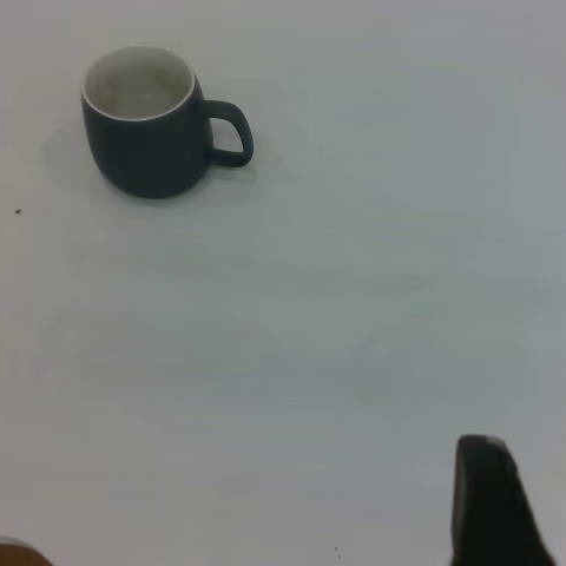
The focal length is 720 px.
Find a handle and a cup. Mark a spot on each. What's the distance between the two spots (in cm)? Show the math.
Handle: at (215, 109), depth ≈ 54.1 cm
Cup: at (152, 123), depth ≈ 49.6 cm
Gap in the image plane ≈ 4.2 cm
Depth gap = 54.1 - 49.6 = 4.5 cm
Straight-line distance = √(gap in the image plane² + depth gap²) = √(4.2² + 4.5²) = 6.2 cm
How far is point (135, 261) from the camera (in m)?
0.541
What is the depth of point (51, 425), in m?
0.475
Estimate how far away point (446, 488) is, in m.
0.472
